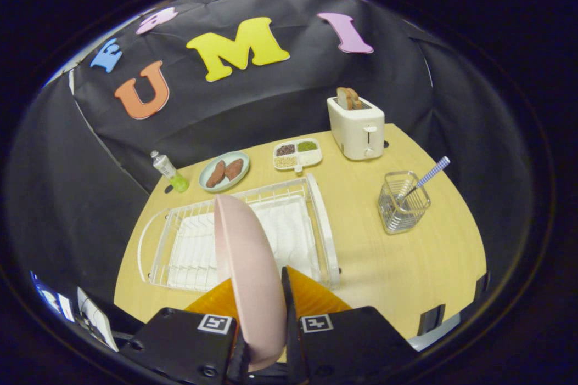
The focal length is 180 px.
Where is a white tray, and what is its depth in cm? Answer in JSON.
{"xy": [297, 154], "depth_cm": 58.4}
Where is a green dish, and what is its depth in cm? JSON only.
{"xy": [224, 171], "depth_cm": 63.2}
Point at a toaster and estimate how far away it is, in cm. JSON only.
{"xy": [356, 128], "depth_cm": 39.2}
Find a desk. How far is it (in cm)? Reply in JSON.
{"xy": [397, 266], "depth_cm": 25.9}
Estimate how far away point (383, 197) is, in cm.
33.1
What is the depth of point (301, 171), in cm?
51.7
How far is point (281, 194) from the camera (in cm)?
48.3
